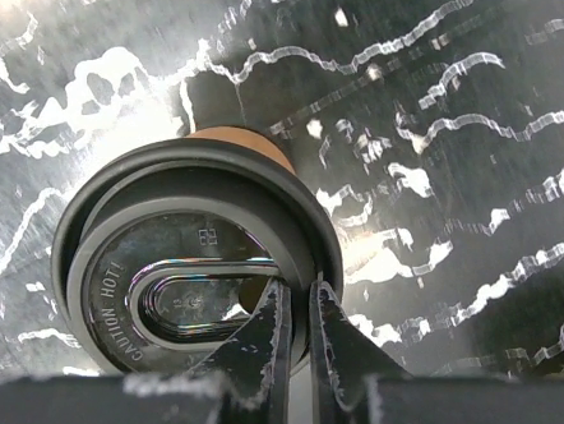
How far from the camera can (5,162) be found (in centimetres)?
24.0

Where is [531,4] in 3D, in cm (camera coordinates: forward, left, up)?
(21.1, -10.8, 8.9)

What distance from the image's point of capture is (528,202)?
244mm

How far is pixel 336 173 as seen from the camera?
24.0 centimetres

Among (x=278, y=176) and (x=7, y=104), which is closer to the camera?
(x=278, y=176)

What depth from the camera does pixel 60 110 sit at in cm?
23.1

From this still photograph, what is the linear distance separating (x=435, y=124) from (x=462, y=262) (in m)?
0.075

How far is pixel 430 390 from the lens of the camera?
0.109 feet

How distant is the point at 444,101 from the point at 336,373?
0.179 metres

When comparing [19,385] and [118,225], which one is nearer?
[19,385]

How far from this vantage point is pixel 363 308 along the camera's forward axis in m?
0.267

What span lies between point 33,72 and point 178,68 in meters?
0.063

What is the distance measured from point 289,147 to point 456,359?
0.511 ft

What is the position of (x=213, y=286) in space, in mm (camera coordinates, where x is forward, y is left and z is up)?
(145, 20, -22)

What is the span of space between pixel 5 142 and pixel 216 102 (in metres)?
0.100

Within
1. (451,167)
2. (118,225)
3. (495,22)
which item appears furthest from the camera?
(451,167)

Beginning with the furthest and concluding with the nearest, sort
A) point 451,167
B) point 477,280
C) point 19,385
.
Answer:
point 477,280 > point 451,167 > point 19,385

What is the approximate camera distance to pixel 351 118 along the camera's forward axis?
9.06 inches

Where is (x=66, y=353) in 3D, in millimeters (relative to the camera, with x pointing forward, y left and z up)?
(280, 119, -78)

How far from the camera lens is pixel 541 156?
9.25 inches

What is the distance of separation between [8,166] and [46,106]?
1.43 inches

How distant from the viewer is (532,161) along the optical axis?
0.775 feet

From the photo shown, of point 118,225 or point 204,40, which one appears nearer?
point 118,225
